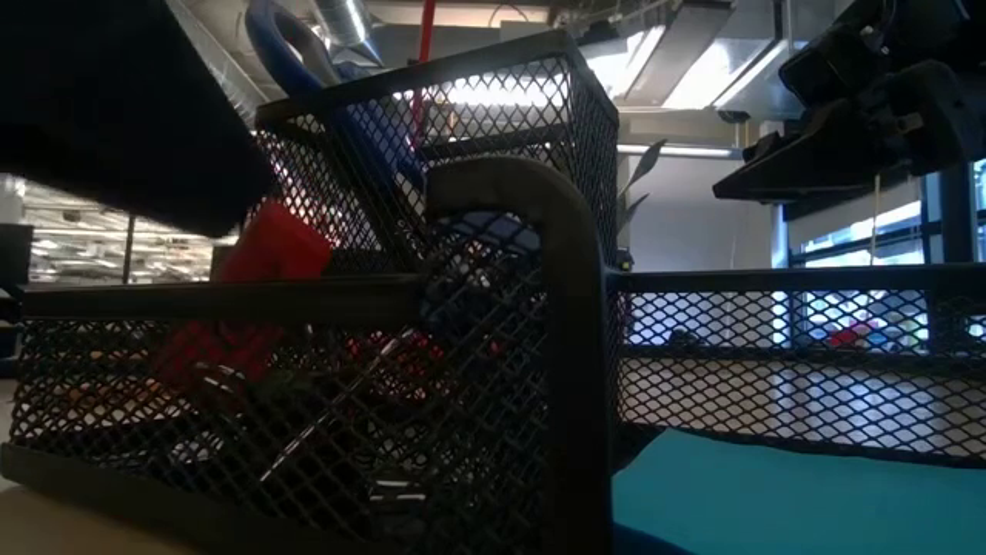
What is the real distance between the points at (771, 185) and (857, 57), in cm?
10.3
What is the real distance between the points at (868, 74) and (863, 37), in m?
0.029
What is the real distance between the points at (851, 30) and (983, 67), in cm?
11.2
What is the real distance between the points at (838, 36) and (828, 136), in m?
0.076
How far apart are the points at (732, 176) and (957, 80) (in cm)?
16.1
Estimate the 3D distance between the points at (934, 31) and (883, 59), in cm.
7.0
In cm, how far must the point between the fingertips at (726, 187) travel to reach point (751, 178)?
2.3
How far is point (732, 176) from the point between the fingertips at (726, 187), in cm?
2.5
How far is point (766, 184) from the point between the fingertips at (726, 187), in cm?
2.9
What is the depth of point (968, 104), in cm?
35.4
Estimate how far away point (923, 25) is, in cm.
36.4
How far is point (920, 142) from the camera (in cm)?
31.2
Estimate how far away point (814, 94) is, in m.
0.388
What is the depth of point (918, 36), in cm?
36.6
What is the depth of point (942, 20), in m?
0.361
